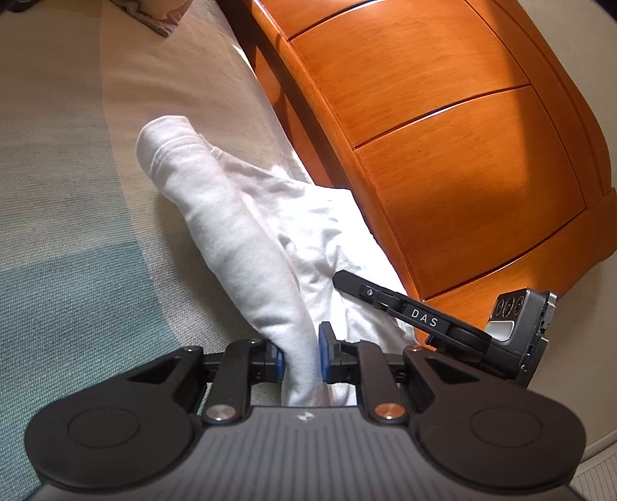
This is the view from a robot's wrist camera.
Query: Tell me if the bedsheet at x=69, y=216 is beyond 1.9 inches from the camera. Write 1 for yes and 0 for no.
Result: 1
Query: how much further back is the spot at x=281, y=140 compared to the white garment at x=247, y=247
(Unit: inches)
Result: 11.3
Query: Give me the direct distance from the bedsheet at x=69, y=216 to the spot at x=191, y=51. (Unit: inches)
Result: 11.3
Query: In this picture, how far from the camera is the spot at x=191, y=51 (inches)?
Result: 10.5
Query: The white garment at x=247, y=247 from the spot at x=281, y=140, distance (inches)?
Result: 13.2
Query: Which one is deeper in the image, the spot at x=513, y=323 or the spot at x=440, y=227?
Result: spot at x=440, y=227
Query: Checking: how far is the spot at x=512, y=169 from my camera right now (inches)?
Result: 14.2
